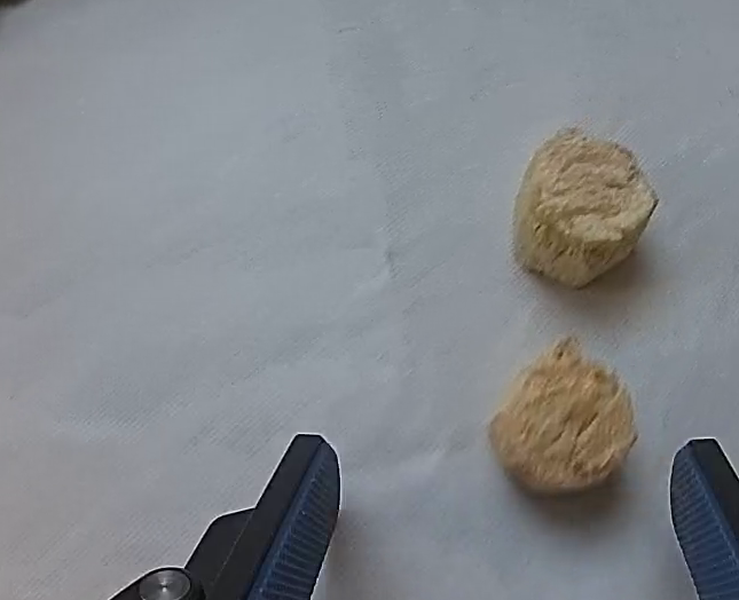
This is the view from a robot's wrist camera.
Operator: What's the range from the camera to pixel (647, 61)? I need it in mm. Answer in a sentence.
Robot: The estimated depth of pixel (647, 61) from the camera is 175 mm.
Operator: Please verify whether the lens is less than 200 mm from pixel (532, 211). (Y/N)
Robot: Y.
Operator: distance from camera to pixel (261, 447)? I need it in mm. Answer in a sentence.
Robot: From the lens, pixel (261, 447) is about 139 mm away.
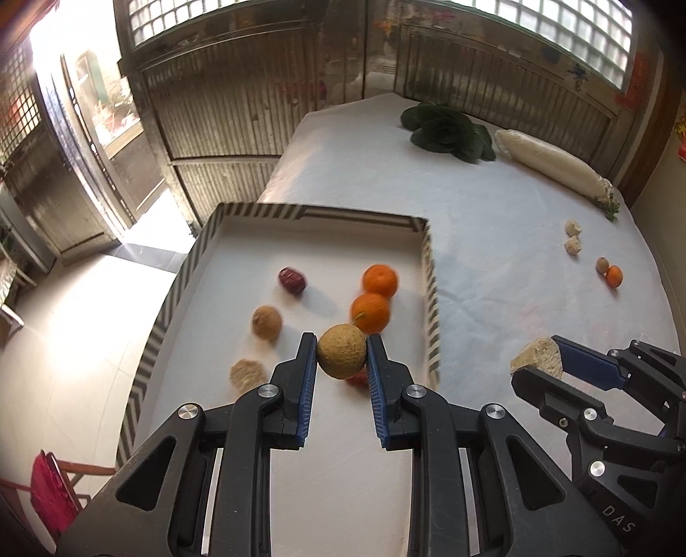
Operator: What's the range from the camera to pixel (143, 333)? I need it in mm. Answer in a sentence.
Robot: The estimated depth of pixel (143, 333) from the camera is 1021 mm.
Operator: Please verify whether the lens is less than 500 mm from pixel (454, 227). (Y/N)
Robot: Y.
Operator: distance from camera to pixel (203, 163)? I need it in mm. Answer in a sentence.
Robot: From the lens, pixel (203, 163) is about 821 mm away.
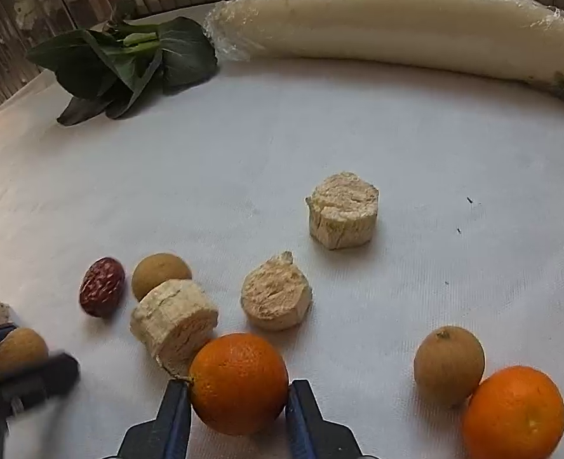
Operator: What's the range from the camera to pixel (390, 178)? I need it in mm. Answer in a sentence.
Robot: The estimated depth of pixel (390, 178) from the camera is 187 mm.
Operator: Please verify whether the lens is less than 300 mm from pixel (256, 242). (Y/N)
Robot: Y.
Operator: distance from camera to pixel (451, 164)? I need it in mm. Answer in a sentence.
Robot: From the lens, pixel (451, 164) is about 187 mm away.
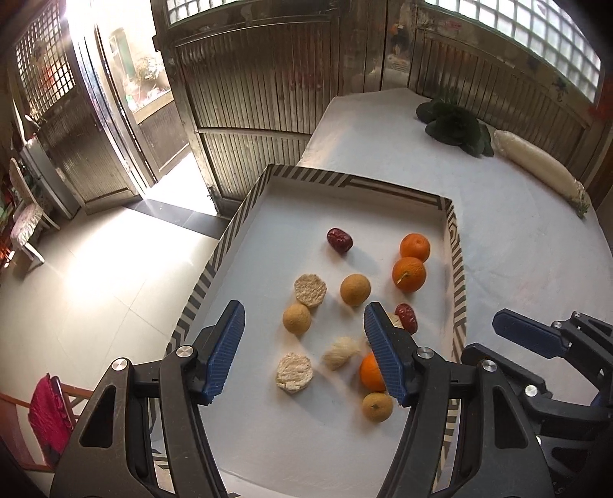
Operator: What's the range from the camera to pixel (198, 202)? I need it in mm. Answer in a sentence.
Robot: The estimated depth of pixel (198, 202) from the camera is 1443 mm.
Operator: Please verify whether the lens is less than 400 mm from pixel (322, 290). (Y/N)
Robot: Y.
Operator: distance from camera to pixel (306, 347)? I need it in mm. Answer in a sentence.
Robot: From the lens, pixel (306, 347) is about 185 mm away.
